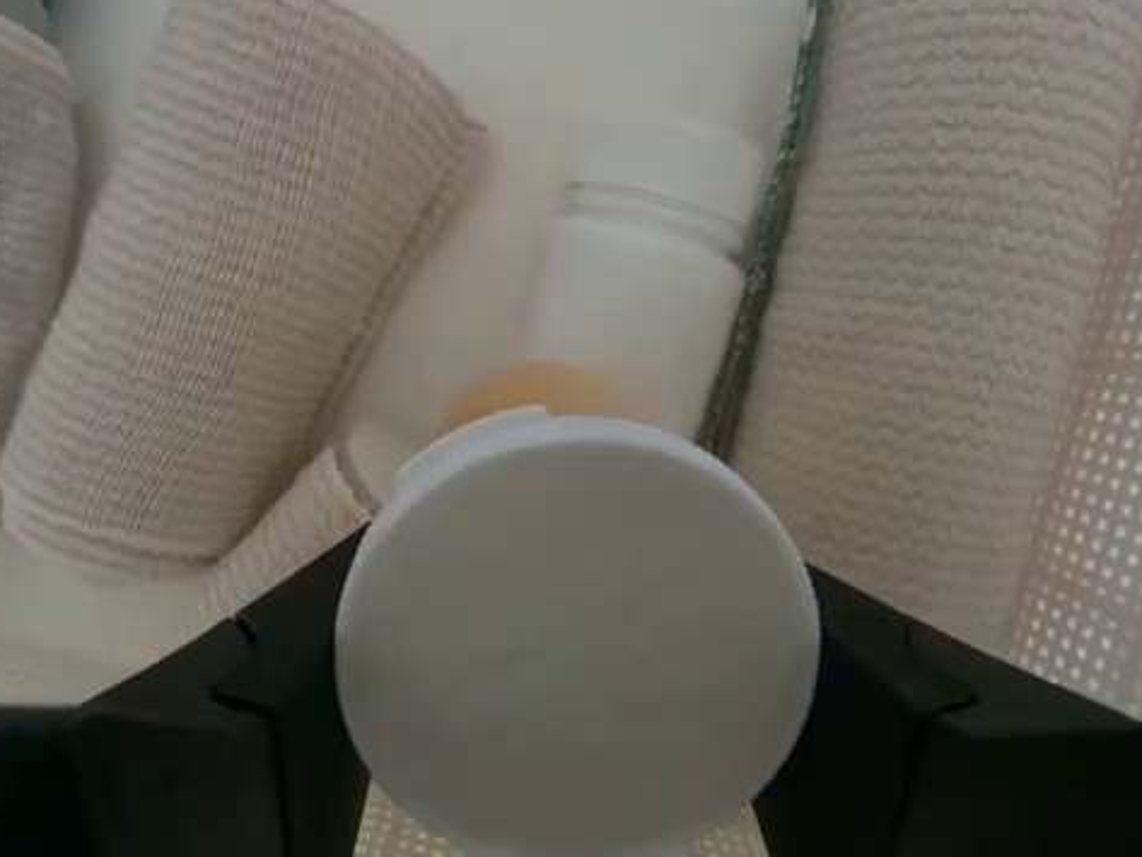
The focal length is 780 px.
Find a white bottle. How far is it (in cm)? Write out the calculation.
Pixel: (638, 300)
Edge pixels: (610, 376), (686, 125)
Size in pixels = √((686 - 610)² + (376 - 125)²) = 262 px
Real size ≈ 4.6 cm
Depth = focal length × real size / size in pixels = 780 × 4.6 / 262 = 13.7 cm
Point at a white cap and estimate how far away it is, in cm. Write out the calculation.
Pixel: (691, 165)
Edge pixels: (580, 136), (759, 186)
Size in pixels = √((759 - 580)² + (186 - 136)²) = 186 px
Real size ≈ 3.3 cm
Depth = focal length × real size / size in pixels = 780 × 3.3 / 186 = 13.8 cm
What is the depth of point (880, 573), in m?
0.124
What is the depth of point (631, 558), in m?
0.068
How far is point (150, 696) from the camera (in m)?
0.060
